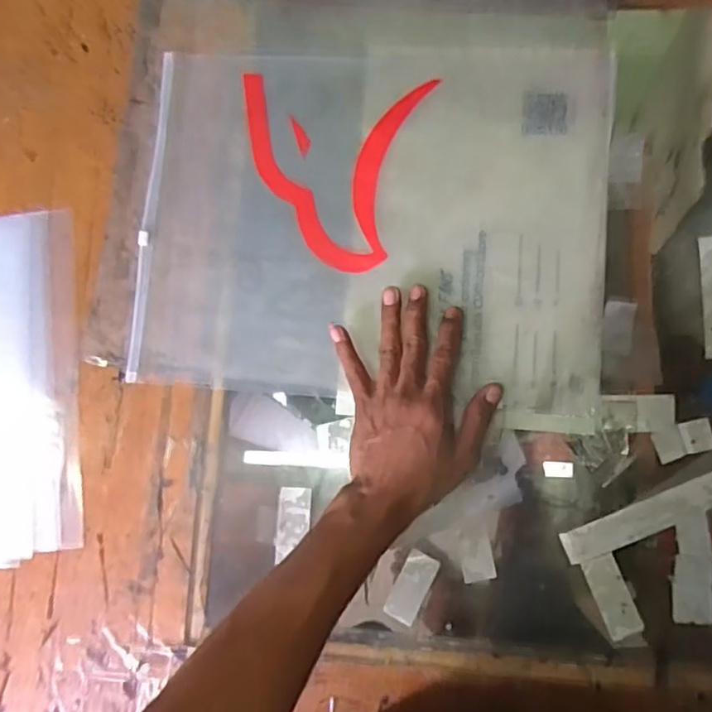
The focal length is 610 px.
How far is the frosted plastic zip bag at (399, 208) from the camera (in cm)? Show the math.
Endpoints: (138, 239), (605, 239)
Physical size ≈ 39.6 cm
Size in the image = 605 - 138 = 467 px
Depth = focal length * physical size / size in the image = 610 * 39.6 / 467 = 51.7 cm
